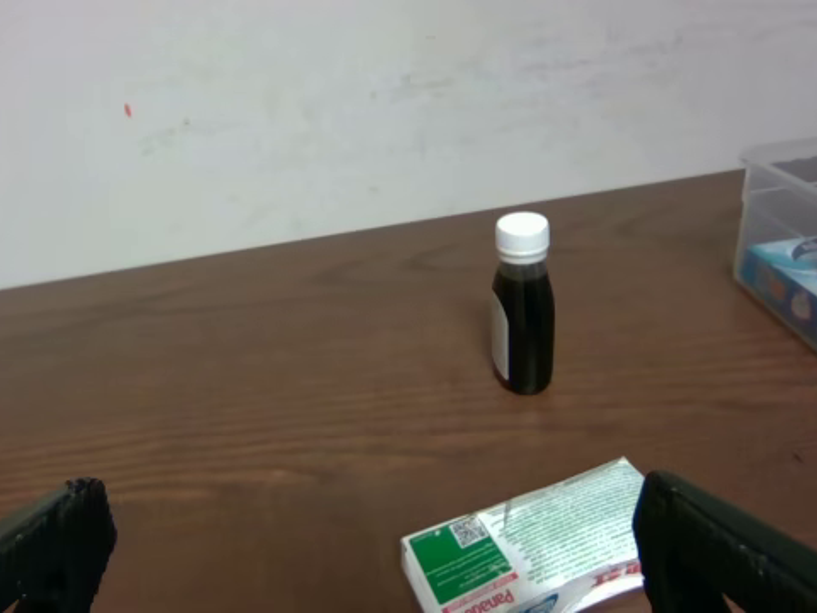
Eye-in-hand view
Which border of the image, right or left, is nearer to the green-and-white box at (535, 537)?
Right
Where would you grab the green-and-white box at (535, 537), its right or left side, to pull it in toward the middle of the image?
Left
